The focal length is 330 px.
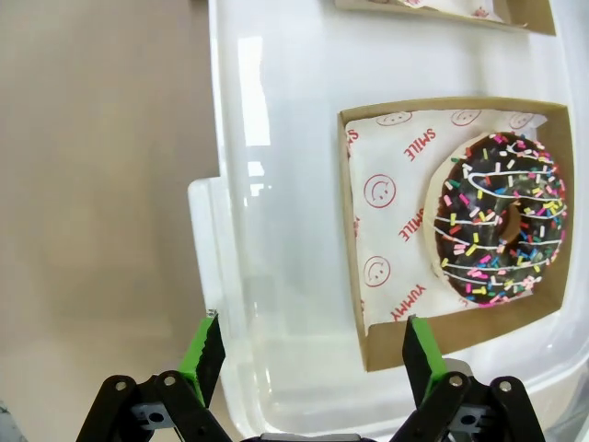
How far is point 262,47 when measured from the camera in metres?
0.151

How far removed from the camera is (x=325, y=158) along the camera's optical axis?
16.6 centimetres

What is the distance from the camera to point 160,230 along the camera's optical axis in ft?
0.587

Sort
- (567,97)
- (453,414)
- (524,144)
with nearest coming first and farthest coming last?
(453,414) < (524,144) < (567,97)

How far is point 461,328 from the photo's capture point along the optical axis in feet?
0.576

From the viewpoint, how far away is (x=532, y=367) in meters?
0.205

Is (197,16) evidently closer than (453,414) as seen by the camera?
No

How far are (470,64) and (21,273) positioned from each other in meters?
0.323

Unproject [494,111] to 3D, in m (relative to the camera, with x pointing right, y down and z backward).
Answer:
(0.110, -0.064, -0.154)

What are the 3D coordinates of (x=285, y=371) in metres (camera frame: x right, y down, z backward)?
(-0.006, 0.085, -0.187)

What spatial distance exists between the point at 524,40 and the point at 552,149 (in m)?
0.077

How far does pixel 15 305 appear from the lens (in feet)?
0.603

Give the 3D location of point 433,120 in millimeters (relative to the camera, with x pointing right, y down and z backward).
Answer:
(74, -58, -163)

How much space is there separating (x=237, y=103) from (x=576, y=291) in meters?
0.287

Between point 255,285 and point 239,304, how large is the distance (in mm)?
14

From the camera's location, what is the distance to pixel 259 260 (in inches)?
6.76

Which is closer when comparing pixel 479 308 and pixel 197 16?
pixel 197 16

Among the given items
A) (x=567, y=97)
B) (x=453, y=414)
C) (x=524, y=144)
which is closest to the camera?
(x=453, y=414)

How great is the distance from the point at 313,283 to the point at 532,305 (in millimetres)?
146

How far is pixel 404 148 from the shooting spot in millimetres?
168

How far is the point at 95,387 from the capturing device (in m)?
0.200

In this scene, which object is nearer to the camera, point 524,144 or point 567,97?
point 524,144

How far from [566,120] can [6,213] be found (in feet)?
1.185
